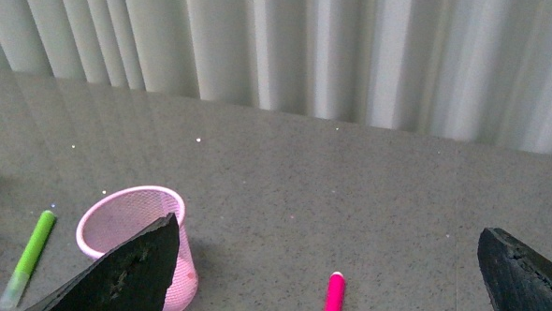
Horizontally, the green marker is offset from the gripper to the left.
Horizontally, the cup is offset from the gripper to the left.
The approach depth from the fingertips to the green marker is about 20.2 centimeters.
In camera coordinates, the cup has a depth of 35.9 centimeters.
